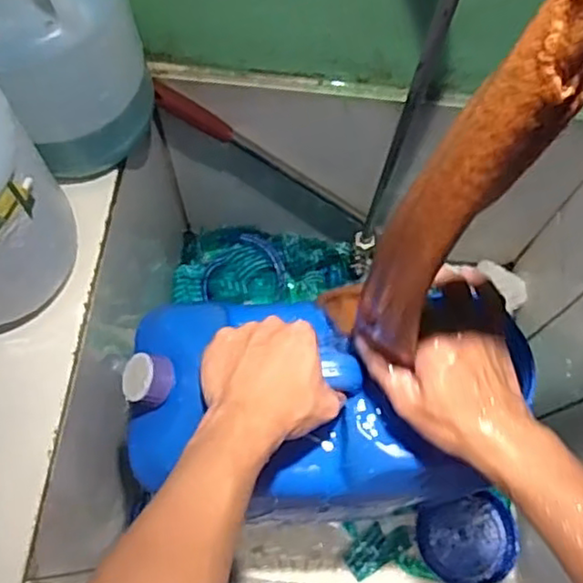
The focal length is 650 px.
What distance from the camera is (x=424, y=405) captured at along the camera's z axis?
0.438m

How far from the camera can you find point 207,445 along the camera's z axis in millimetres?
397

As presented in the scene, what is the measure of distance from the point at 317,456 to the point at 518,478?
0.169 m

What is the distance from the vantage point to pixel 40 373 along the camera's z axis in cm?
53.9

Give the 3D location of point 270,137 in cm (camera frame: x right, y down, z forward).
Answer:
(-2.3, -16.9, 72.0)

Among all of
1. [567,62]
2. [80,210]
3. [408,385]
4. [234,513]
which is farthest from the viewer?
[80,210]

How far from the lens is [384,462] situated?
503 millimetres

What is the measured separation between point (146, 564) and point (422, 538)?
2.008 feet

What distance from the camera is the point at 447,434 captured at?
43.2 cm

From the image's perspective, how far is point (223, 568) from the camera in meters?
0.334

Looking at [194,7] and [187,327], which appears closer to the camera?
[187,327]

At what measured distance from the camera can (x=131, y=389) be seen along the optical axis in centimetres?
49.3

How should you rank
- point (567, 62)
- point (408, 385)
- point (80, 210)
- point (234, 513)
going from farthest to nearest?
point (80, 210), point (408, 385), point (234, 513), point (567, 62)

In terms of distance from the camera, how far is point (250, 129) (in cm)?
71.3

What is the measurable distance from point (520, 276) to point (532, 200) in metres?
0.107

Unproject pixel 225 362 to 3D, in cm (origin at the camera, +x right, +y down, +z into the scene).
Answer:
(-4.7, 5.1, 46.7)

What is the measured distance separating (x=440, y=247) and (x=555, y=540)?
0.204 meters

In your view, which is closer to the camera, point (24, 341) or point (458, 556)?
point (24, 341)

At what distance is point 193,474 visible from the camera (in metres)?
0.371

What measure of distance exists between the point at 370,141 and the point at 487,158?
441mm

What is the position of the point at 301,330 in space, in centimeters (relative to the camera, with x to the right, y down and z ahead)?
(0.8, 2.8, 47.7)

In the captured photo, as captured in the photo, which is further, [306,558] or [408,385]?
[306,558]

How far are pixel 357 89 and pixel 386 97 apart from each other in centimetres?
3.0
